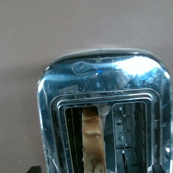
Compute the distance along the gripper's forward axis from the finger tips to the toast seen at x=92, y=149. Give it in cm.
1.0 centimeters
